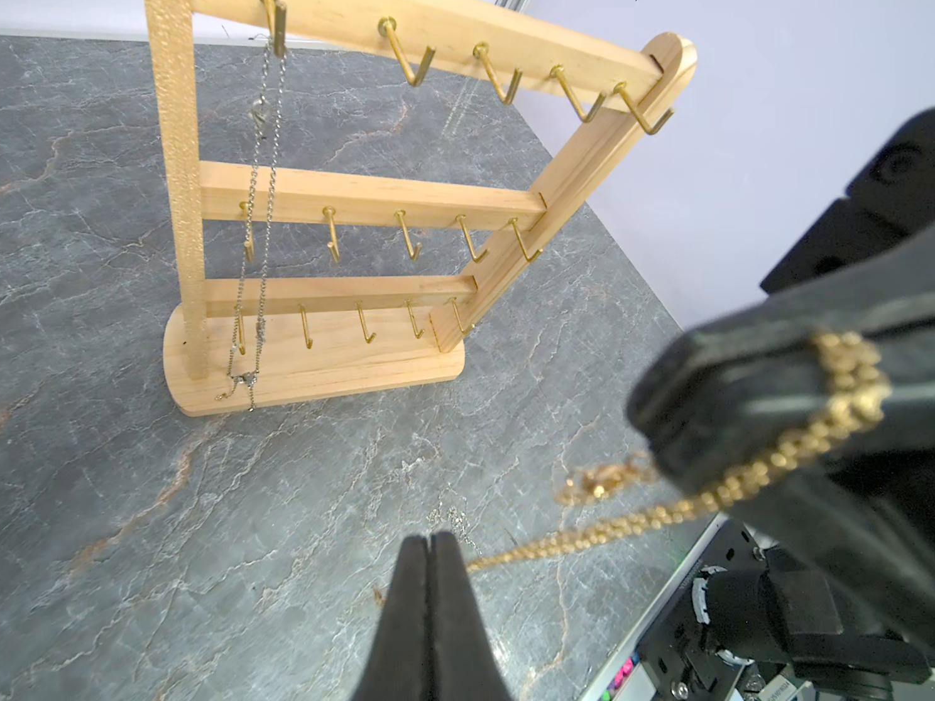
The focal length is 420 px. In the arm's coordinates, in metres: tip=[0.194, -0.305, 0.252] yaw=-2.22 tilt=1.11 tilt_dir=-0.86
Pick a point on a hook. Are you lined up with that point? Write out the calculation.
Hook: pixel (482, 48)
Spot straight below the gripper: (418, 558)
Gap right in the image ≈ 0.013 m
Gap up in the image ≈ 0.164 m
Image right, in the arm's axes = (cos(yaw), sin(yaw)) = (cos(-2.22), sin(-2.22)) = (-0.605, -0.797)
Image up, in the arm's axes = (-sin(yaw), cos(yaw)) = (0.797, -0.605)
Move = gap right · image right + gap up · image up = 0.013 · (-0.605, -0.797) + 0.164 · (0.797, -0.605) = (0.123, -0.110) m
New position = tip + move = (0.194, -0.305) + (0.123, -0.110) = (0.317, -0.415) m
Distance to move = √(0.123² + (-0.110)²) = 0.165 m
Lined up (within 0.02 m)? 0.165 ≥ 0.02, so no
